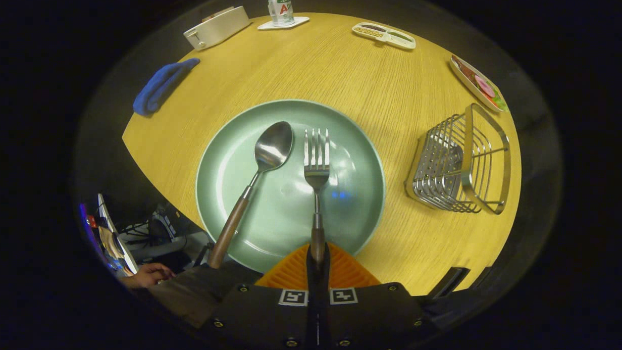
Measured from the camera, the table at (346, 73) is 189 millimetres away.
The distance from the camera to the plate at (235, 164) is 165 millimetres.
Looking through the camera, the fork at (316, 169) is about 156 millimetres away.
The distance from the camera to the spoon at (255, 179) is 155 millimetres.
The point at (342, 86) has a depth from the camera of 185 millimetres.
